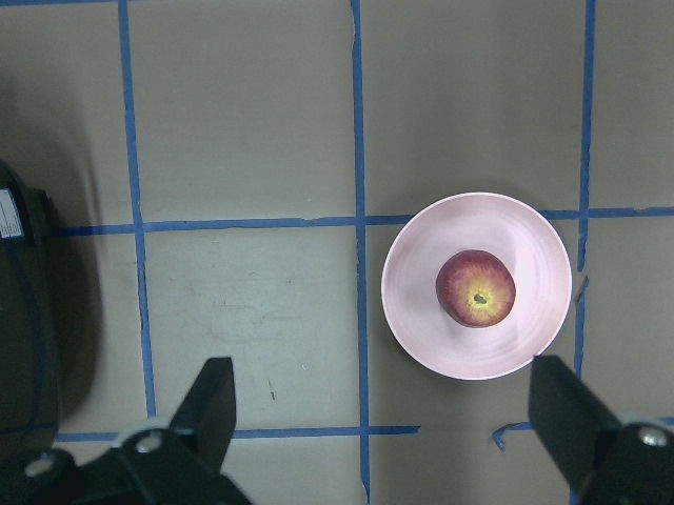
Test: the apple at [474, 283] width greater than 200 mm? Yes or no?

No

